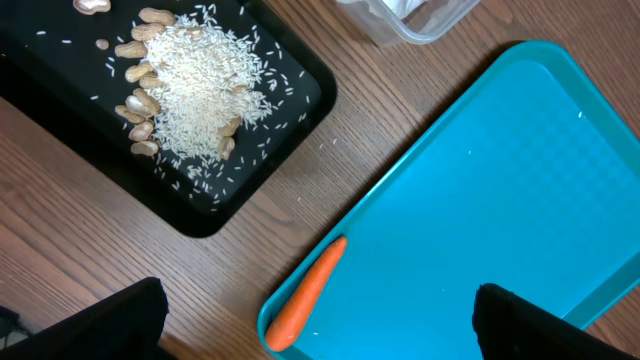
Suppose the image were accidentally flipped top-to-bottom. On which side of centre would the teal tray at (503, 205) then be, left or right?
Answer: right
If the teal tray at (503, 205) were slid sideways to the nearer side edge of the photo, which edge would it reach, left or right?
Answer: right
